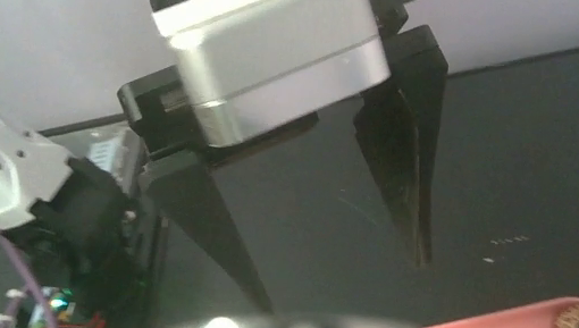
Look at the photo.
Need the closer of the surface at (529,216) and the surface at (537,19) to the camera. The surface at (529,216).
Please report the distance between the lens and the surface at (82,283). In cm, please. 41.0 centimetres.
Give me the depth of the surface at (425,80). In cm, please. 14.8 centimetres.
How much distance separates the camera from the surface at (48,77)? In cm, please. 68.8 centimetres.
